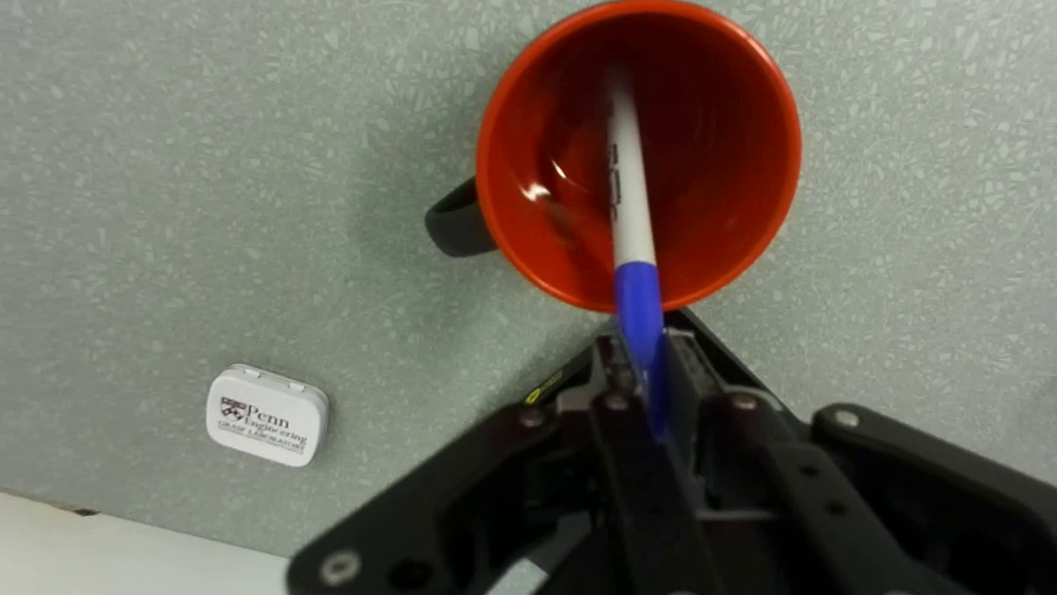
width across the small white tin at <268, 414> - 6 cm.
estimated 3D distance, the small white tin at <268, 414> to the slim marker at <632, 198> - 23 cm.
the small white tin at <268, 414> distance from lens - 31 cm.
